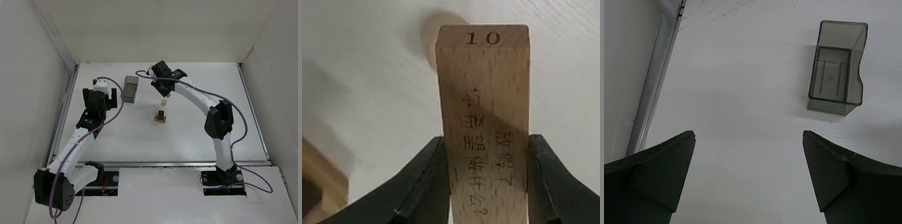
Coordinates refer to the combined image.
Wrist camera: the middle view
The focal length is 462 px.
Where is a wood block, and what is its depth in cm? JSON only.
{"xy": [484, 130], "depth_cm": 12.6}
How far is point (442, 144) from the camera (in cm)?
13.4
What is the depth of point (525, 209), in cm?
14.1
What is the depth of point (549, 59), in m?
0.28
